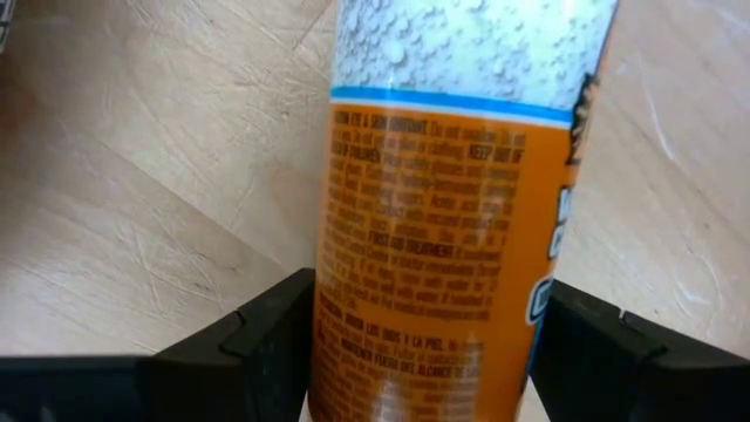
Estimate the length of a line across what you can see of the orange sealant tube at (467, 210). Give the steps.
True size ≈ 4.3 cm
Edge pixels: (324, 200), (567, 218)
Size in the image = √((567 - 324)² + (218 - 200)²) = 244 px
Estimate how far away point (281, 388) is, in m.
0.073
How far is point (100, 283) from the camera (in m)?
0.083
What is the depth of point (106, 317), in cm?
8.5
